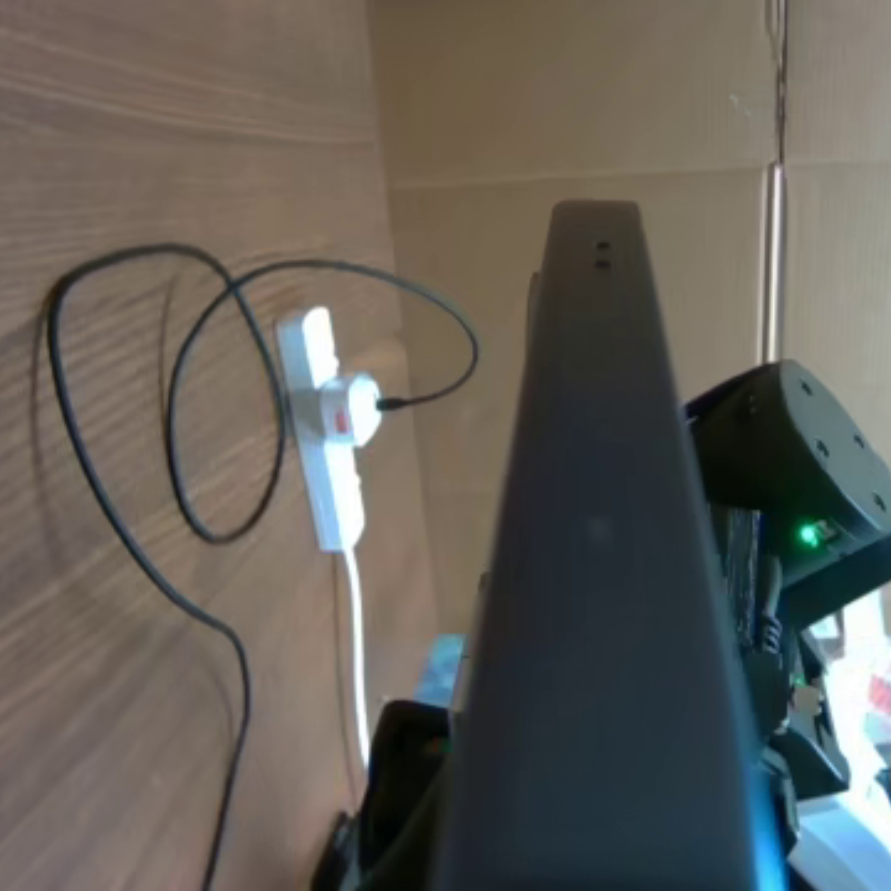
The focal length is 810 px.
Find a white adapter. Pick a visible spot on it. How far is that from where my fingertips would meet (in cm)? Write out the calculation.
Where the fingertips would meet: at (526, 731), depth ≈ 9.5 cm
White adapter: at (337, 417), depth ≈ 63.3 cm
Forward = object depth - fingertip depth = 63.3 - 9.5 = 53.8 cm
Right of the fingertips ≈ -15.3 cm
Down from the fingertips ≈ -5.7 cm
Straight-line distance = √(forward² + right² + down²) = √(53.8² + (-15.3)² + (-5.7)²) = 56.2 cm
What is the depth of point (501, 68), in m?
0.877
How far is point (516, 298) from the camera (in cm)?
95.6
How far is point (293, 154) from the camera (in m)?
0.660
